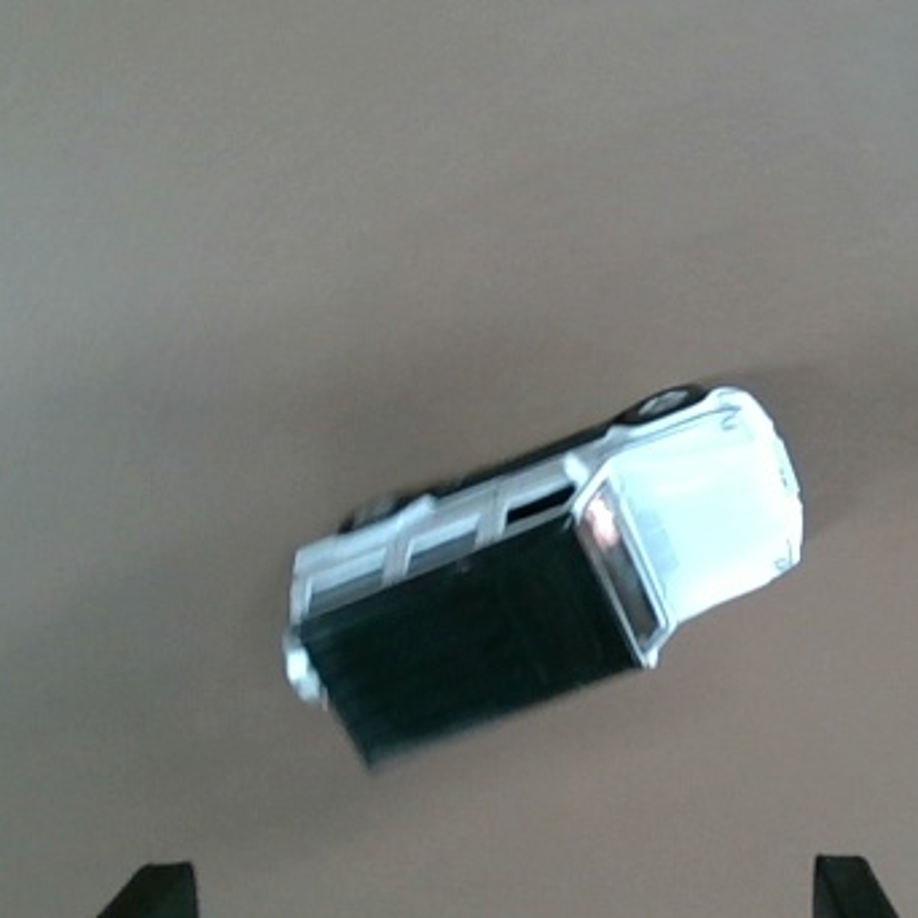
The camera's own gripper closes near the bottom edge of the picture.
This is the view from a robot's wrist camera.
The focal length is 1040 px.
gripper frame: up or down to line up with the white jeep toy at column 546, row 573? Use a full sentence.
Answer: In gripper coordinates, the vertical direction toward the white jeep toy at column 546, row 573 is up.
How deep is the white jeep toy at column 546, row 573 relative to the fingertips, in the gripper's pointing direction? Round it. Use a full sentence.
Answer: The approach-axis offset between the TCP and the white jeep toy at column 546, row 573 is 8 centimeters.
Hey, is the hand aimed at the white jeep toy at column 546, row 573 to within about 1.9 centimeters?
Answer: No
